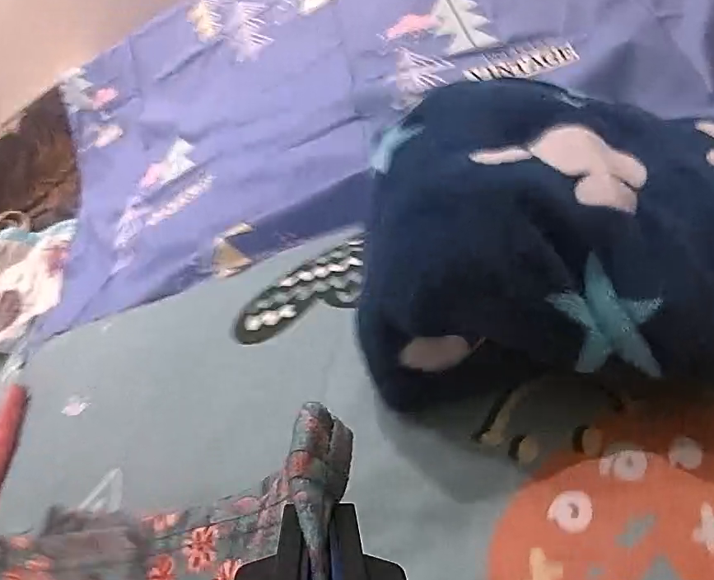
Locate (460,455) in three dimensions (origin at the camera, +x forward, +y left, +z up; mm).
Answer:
(217, -48, -73)

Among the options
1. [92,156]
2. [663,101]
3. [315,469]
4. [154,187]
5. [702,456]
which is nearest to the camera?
[315,469]

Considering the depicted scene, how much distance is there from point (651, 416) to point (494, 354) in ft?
0.257

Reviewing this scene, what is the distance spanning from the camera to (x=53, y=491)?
0.315m

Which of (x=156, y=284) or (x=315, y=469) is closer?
(x=315, y=469)

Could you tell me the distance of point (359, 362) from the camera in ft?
0.976

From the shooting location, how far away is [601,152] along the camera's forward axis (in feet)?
0.745

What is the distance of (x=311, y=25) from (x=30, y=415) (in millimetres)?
802

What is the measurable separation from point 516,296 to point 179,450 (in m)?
0.223

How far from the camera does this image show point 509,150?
240 millimetres

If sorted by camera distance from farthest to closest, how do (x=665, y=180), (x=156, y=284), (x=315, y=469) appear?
(x=156, y=284) → (x=665, y=180) → (x=315, y=469)

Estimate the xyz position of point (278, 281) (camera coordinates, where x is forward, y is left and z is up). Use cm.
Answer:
(42.7, 6.6, 0.8)

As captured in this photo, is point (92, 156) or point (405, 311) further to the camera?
point (92, 156)

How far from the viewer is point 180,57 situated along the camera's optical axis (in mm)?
1018

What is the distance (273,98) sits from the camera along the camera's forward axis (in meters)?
0.845

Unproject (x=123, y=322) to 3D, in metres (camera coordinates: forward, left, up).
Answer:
(0.518, 0.257, -0.029)

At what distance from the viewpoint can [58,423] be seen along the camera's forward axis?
1.312 feet

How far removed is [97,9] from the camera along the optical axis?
1.097 metres

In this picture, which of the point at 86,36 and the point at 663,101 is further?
the point at 86,36

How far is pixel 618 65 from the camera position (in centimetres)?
58.2

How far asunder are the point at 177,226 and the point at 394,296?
2.169ft

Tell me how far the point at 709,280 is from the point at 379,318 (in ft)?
0.466

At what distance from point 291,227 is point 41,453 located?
39.2cm
